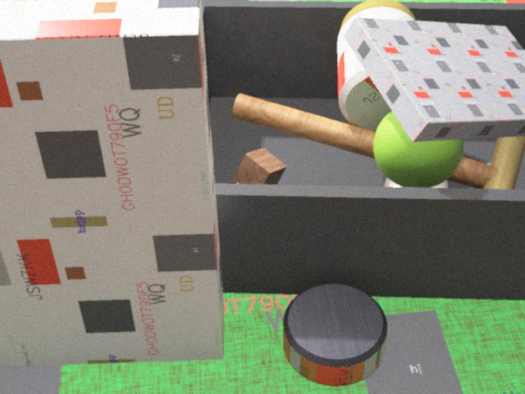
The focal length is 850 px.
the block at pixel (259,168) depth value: 0.74 meters
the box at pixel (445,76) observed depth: 0.71 meters
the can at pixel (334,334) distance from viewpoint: 0.68 meters
